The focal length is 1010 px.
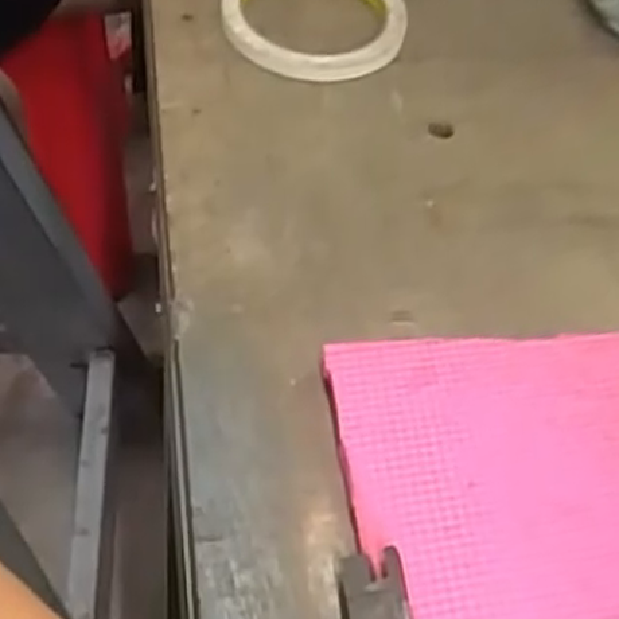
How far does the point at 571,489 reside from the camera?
37.9 cm

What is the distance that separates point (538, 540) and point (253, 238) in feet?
0.578

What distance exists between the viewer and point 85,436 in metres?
0.980

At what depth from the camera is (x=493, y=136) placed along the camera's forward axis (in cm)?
50.9

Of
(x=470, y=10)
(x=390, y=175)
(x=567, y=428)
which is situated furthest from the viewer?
(x=470, y=10)

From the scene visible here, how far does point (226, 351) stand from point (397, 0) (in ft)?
0.789

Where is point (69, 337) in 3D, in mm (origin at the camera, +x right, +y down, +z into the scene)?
(-241, 27, 997)

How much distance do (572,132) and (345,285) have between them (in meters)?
0.163

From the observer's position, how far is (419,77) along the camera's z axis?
526mm

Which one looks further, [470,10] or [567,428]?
[470,10]

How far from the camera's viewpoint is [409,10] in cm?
54.9

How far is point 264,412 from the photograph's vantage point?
0.394 m

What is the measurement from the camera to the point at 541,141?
51.0 centimetres

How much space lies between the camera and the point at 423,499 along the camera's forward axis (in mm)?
368

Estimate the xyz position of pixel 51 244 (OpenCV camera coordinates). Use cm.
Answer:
(-21.9, -5.5, 84.4)

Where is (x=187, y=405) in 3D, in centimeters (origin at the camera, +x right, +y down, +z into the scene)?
(-4.9, 3.8, 40.0)

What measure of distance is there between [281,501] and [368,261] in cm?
12.2

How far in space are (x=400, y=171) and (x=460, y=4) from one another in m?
0.144

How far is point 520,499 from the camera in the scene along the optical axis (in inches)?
14.68

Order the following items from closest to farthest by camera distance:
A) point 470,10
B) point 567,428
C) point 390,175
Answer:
point 567,428 < point 390,175 < point 470,10

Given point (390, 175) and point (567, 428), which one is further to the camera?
point (390, 175)

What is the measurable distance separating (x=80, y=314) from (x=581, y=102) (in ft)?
1.866
